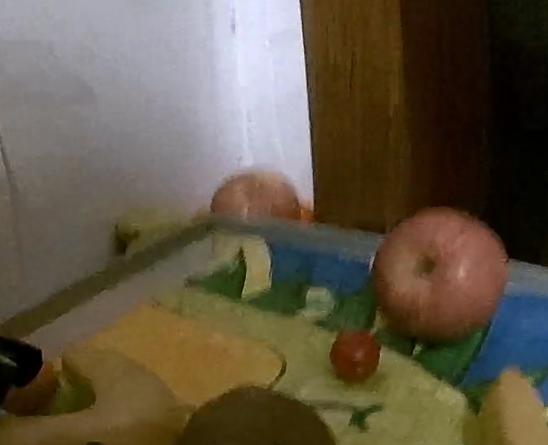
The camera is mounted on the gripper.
Distance of pixel (18, 191) from the lens, in inches? Leave out the unit.
13.6
Range to pixel (70, 33), in inches? Leave out the unit.
14.2
Estimate the distance from the camera to pixel (236, 245). Give it in inches. Leave out the unit.
16.5
